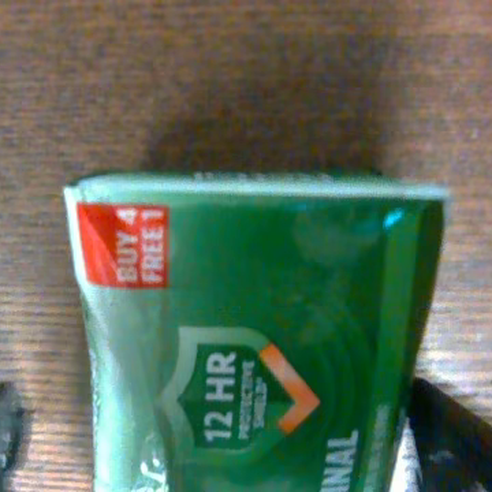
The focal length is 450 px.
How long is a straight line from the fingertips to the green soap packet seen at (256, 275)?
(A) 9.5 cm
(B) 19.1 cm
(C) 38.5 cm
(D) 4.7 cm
(D)
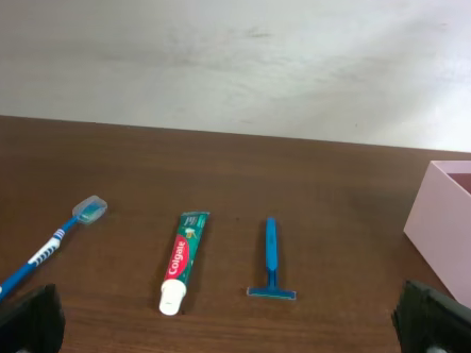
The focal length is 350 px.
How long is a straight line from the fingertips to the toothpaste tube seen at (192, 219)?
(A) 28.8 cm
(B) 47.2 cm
(A)
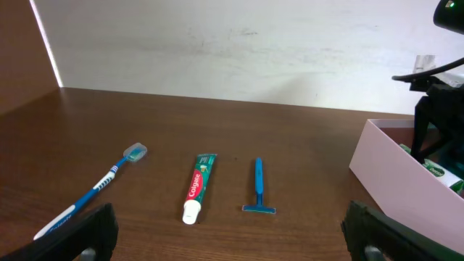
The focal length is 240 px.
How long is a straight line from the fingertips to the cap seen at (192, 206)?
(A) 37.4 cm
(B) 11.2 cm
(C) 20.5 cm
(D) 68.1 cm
(C)
